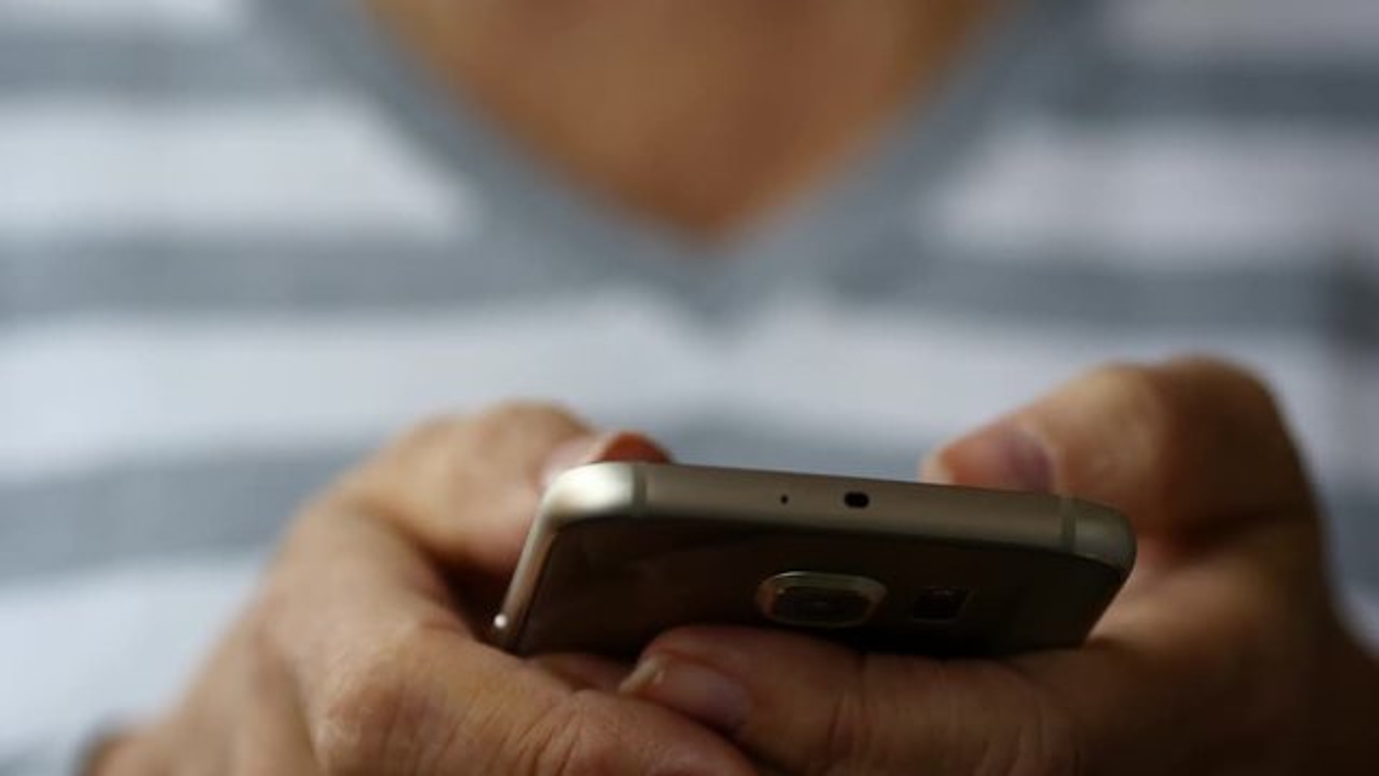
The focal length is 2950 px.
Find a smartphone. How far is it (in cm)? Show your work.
Position in the image: (809, 563)
Edges: (524, 559), (1132, 563)
Apparent size = sqrt((1132 - 524)^2 + (563 - 559)^2) = 608 px
True size ≈ 7.2 cm
Depth = focal length * true size / apparent size = 2950 * 7.2 / 608 = 34.9 cm
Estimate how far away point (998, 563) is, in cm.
35.1
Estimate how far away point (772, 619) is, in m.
0.368
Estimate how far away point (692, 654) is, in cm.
36.4
